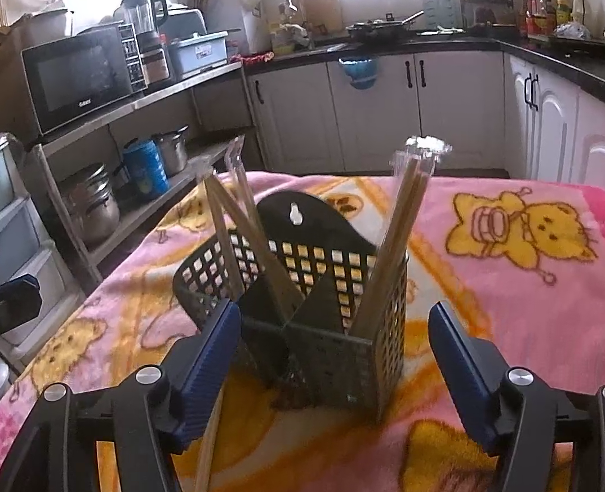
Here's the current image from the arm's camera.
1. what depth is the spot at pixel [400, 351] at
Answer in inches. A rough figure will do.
11
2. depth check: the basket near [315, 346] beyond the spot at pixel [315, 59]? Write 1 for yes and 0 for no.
0
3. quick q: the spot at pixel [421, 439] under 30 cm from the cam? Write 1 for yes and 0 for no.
1
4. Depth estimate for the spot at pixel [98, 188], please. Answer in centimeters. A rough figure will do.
90
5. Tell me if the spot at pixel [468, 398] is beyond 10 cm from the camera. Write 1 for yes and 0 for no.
0
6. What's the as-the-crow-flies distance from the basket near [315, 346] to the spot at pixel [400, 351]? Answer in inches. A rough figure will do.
4
